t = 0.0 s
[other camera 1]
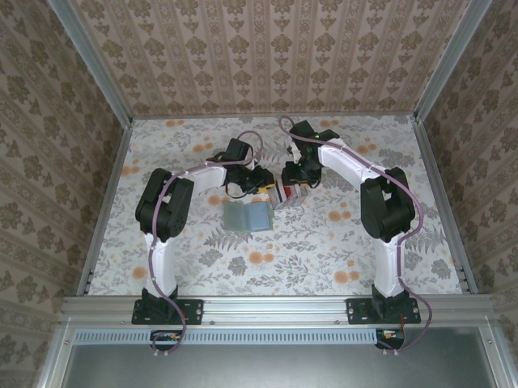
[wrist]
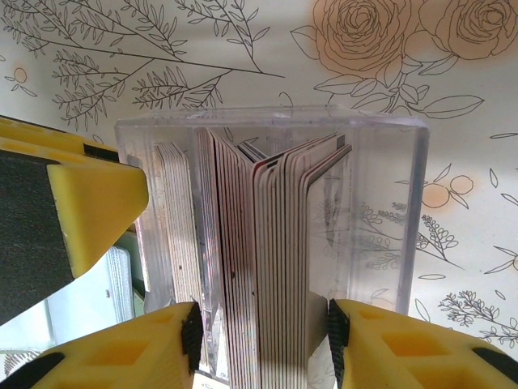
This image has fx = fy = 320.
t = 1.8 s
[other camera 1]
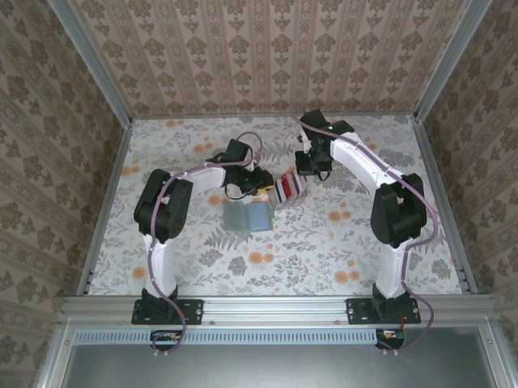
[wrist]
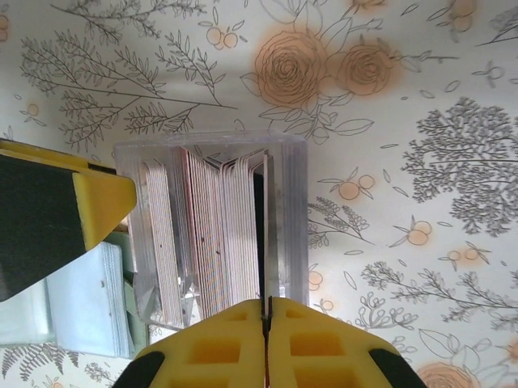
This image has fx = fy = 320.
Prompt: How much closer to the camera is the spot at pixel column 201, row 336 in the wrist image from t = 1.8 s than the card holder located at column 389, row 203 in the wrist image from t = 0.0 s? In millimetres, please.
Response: 70mm

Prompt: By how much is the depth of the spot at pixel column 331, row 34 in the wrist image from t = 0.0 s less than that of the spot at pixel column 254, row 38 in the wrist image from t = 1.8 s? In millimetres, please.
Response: 51mm

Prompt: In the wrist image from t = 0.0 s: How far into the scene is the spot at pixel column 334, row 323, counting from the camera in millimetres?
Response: approximately 86mm

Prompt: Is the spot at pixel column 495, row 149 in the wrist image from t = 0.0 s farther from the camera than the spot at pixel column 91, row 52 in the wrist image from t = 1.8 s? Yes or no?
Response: no

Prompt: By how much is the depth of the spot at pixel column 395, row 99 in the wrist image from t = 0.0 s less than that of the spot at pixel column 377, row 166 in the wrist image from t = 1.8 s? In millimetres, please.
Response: 51mm

